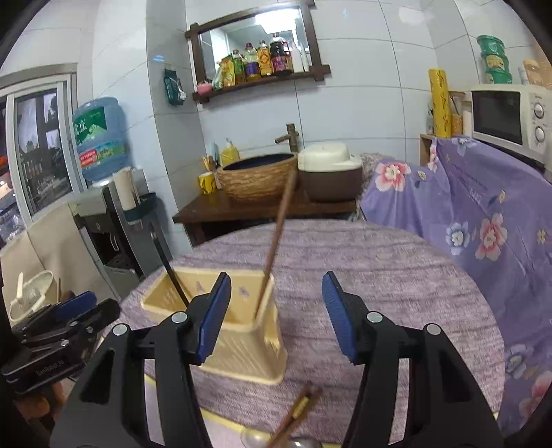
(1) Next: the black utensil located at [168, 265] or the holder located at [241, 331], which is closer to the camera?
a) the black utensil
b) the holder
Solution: b)
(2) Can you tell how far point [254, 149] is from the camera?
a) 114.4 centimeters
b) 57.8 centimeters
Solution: a)
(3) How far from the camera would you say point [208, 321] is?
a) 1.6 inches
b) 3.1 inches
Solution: b)
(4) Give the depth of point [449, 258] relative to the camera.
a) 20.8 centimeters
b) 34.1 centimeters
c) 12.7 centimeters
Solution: b)
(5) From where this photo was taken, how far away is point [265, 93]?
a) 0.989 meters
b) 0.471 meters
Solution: a)
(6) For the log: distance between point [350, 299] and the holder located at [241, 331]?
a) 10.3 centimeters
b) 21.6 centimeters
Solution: a)
